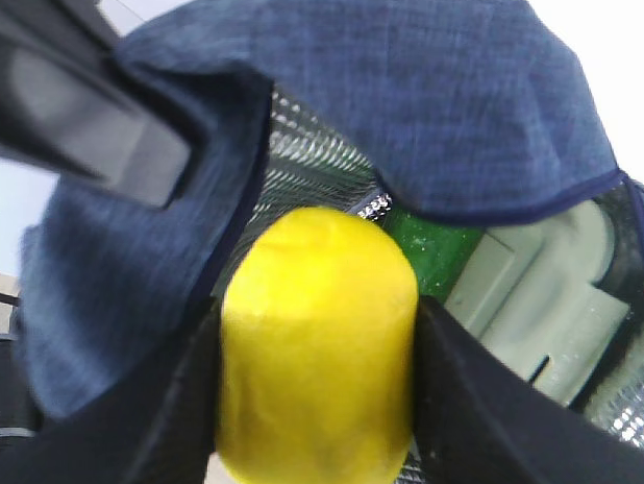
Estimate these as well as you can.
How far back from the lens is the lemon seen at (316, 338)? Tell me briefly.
It's about 10.3 cm away.

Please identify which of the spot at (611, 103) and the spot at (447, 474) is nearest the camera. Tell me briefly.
The spot at (447, 474) is closer to the camera.

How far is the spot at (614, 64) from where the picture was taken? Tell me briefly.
It's about 36.2 cm away.

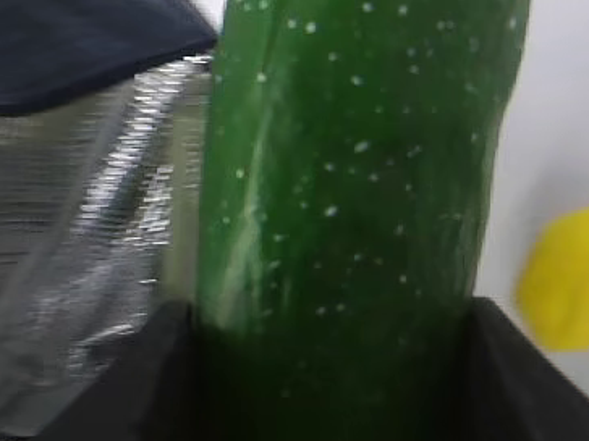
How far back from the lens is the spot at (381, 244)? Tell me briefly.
It's about 9.5 cm away.

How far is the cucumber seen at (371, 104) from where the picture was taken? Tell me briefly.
It's about 9.3 cm away.

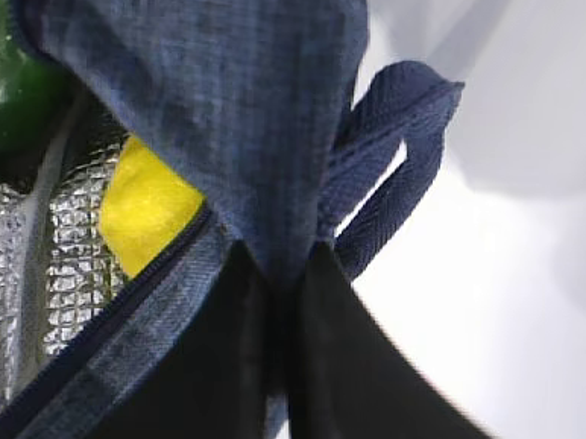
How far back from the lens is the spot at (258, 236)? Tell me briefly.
It's about 11.8 cm away.

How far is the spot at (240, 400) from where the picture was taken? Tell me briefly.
It's about 7.8 cm away.

